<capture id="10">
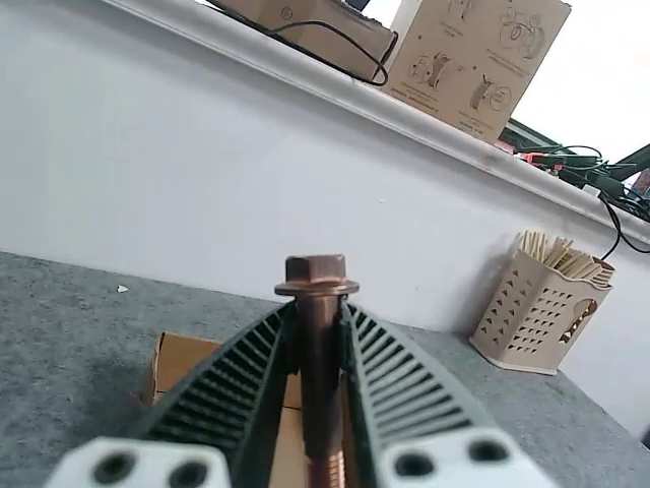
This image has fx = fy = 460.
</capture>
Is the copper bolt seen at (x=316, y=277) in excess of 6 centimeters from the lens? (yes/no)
Yes
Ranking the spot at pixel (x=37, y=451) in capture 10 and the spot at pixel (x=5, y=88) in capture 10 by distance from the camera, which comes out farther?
The spot at pixel (x=5, y=88) in capture 10, I'd say.
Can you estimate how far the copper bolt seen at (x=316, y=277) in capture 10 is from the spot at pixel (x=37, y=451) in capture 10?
I'd say 24.1 centimeters.
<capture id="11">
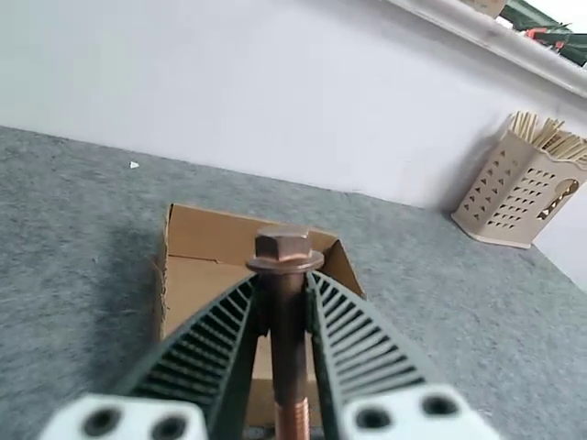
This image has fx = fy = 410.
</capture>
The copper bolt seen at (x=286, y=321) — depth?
Estimated at 10.9 centimeters.
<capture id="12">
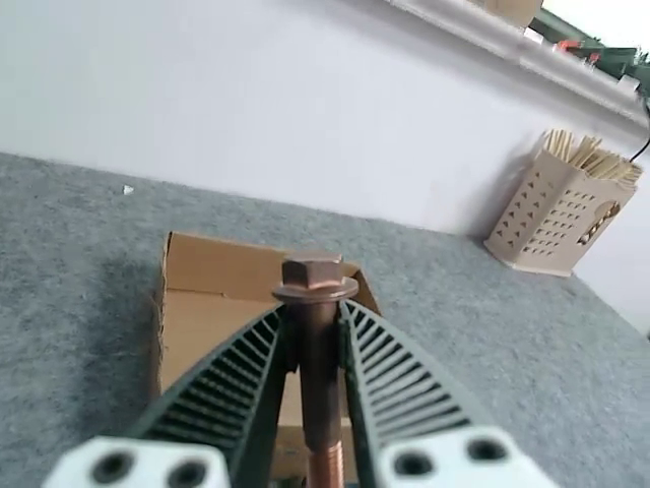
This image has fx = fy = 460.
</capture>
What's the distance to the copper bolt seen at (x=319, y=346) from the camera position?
Somewhere near 11.1 centimeters.
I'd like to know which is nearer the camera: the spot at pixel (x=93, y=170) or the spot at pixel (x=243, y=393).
The closer one is the spot at pixel (x=243, y=393).
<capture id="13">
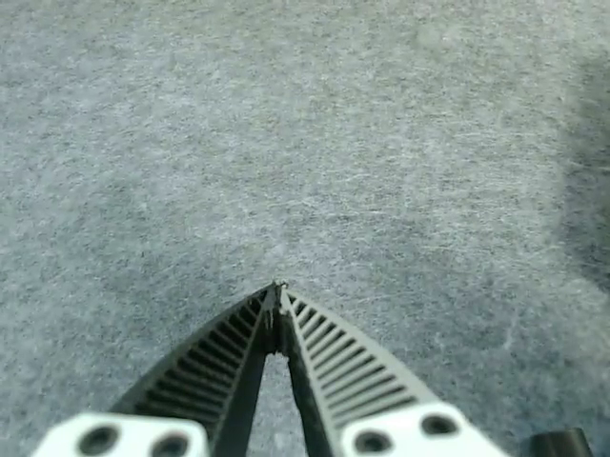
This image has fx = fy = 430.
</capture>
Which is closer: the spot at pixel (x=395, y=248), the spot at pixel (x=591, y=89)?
The spot at pixel (x=395, y=248) is nearer the lens.
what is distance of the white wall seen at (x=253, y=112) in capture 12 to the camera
I'd estimate 46.0 centimeters.
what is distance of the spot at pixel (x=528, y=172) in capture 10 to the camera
Maybe 58.1 centimeters.
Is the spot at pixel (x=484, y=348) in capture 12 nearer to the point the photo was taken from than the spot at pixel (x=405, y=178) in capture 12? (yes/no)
Yes
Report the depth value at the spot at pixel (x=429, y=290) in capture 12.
Estimated at 49.9 centimeters.
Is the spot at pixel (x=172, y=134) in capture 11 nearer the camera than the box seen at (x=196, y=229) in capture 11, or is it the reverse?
It looks like the box seen at (x=196, y=229) in capture 11 is nearer.
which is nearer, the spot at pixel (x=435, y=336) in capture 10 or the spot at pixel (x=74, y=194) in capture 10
Pretty sure it's the spot at pixel (x=74, y=194) in capture 10.
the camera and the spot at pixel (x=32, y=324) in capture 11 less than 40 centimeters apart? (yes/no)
Yes
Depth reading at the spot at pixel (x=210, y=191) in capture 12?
48.8 centimeters.
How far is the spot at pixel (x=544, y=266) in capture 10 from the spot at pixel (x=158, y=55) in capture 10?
About 52.1 centimeters.
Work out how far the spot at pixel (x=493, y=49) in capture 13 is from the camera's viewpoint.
I'd estimate 28.8 centimeters.
